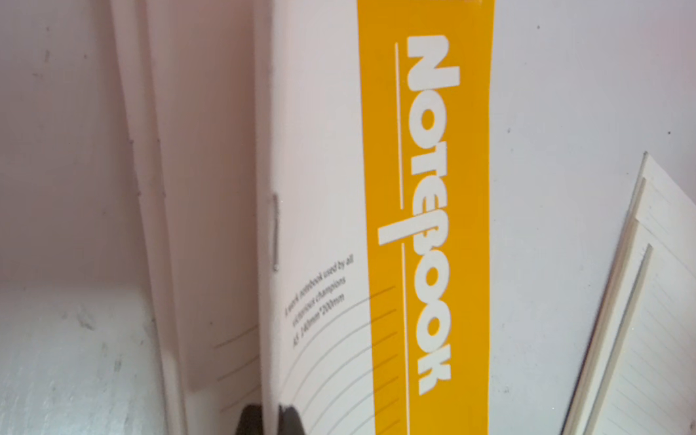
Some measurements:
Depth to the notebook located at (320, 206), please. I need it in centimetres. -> about 13 centimetres
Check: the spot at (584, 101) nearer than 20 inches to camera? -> yes
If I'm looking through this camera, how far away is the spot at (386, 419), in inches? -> about 7 inches
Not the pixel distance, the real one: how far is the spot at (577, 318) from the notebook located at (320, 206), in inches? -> about 8 inches
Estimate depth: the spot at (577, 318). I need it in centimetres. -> about 27 centimetres
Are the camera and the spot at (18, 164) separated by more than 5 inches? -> no
